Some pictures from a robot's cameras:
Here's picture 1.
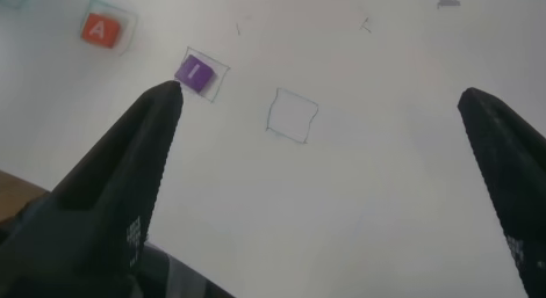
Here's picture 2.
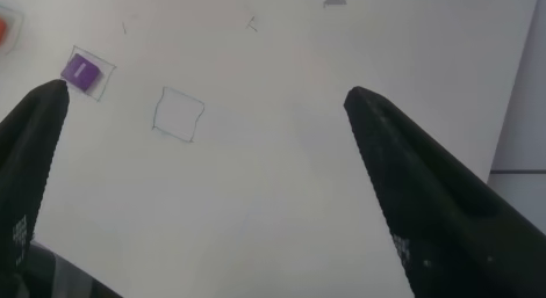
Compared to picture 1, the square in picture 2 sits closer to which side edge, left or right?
left
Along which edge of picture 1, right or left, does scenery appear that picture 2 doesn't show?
left
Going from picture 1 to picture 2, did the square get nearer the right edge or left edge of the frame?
left edge
